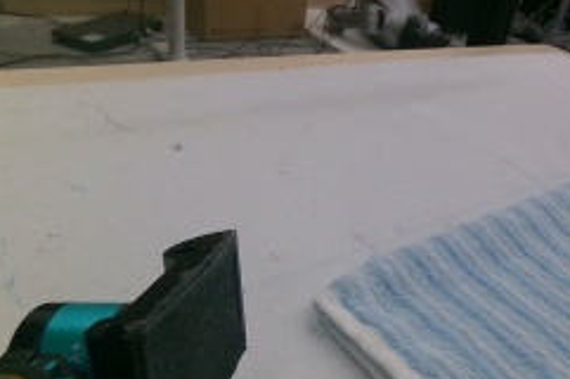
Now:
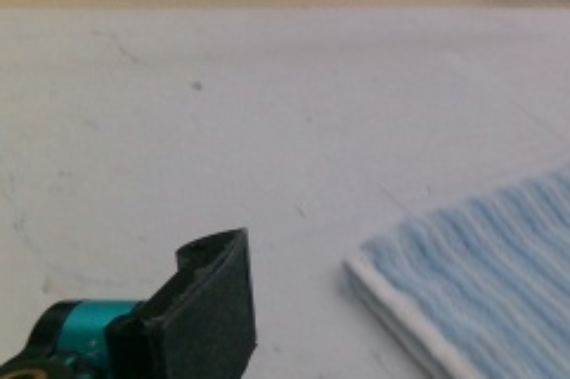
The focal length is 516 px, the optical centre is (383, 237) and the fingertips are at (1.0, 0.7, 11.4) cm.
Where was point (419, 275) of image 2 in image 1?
[385, 309]
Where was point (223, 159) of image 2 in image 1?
[201, 213]
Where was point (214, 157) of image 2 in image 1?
[192, 212]
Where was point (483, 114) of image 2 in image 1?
[450, 157]
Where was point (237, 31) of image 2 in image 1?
[216, 95]
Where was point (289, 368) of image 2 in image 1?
out of view
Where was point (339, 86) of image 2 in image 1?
[312, 139]
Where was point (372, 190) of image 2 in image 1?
[341, 233]
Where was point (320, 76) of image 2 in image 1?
[295, 132]
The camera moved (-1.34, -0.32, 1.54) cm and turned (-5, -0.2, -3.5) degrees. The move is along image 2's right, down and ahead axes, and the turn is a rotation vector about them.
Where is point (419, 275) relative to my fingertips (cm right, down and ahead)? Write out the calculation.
In image 1: (385, 309)
Lens distortion: small
Without the rotation = (385, 309) rotated by (5, 0.2, 3.5) degrees = (384, 264)
Shift in x = 384 - 419 = -35 px
Pixels from centre = 384 - 383 = 1 px
Depth = (focal length · move right - pixels from centre · move ahead) / shift = (516 · (-1.34) - 1 · 1.54) / (-35) = (-691.44 - 1.54) / (-35) = -692.98 / (-35) = 19.8 cm
Right of the camera = (x - centre x) · depth / focal length = (419 - 383) · 19.8 / 516 = 1.4 cm
Down from the camera = (y - centre y) · depth / focal length = (275 - 237) · 19.8 / 516 = 1.5 cm
From the fingertips = (right, down, depth) - fingertips = (1.4, 1.5, 19.8) - (1.0, 0.7, 11.4) = (0.4, 0.8, 8.4) cm
Is that point where the fingertips would close? no
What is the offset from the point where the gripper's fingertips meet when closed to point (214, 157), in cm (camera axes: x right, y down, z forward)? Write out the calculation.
In image 1: (192, 212)
Lens distortion: small
Without the rotation = (192, 212) rotated by (5, 0.2, 3.5) degrees = (196, 155)
Shift in x = 196 - 214 = -18 px
Pixels from centre = 196 - 383 = -187 px
Depth = (focal length · move right - pixels from centre · move ahead) / shift = (516 · (-1.34) - (-187) · 1.54) / (-18) = (-691.44 - (-287.98)) / (-18) = -403.46 / (-18) = 22.4 cm
Right of the camera = (x - centre x) · depth / focal length = (214 - 383) · 22.4 / 516 = -7.3 cm
Down from the camera = (y - centre y) · depth / focal length = (157 - 237) · 22.4 / 516 = -3.5 cm
From the fingertips = (right, down, depth) - fingertips = (-7.3, -3.5, 22.4) - (1.0, 0.7, 11.4) = (-8.3, -4.2, 11.0) cm
Is that point where the fingertips would close? no
